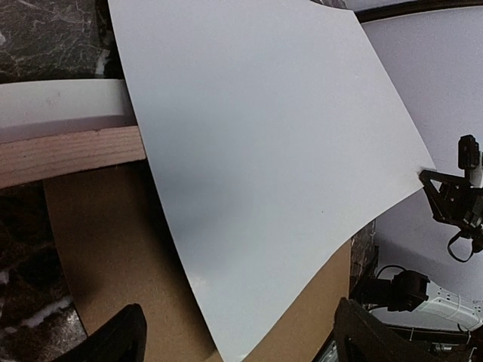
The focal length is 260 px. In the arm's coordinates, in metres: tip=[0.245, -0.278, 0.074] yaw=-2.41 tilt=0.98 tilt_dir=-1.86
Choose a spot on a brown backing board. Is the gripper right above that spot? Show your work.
Brown backing board: at (119, 259)
Going straight down, the gripper lands at: (157, 285)
Offset right in the image ≈ -0.021 m
Offset up in the image ≈ 0.019 m
Image right, in the arm's axes = (cos(yaw), sin(yaw)) = (cos(-2.41), sin(-2.41)) = (-0.744, -0.668)
Image up, in the arm's axes = (-sin(yaw), cos(yaw)) = (0.668, -0.744)
Move = offset right × image right + offset up × image up = -0.021 × (-0.744, -0.668) + 0.019 × (0.668, -0.744) = (0.028, 0.000) m
Goal = tip + move = (0.245, -0.278) + (0.028, 0.000) = (0.273, -0.278) m
Length of the move = √(0.028² + 0.000²) = 0.028 m
Lined up (within 0.02 m)? 0.028 ≥ 0.02, so no
